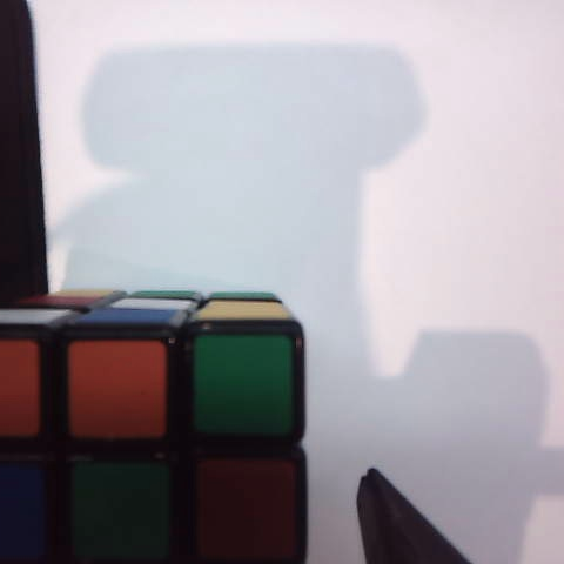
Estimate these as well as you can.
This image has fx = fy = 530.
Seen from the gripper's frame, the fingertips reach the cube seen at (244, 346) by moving 1.4 cm to the right, 3.0 cm up and 0.3 cm forward.
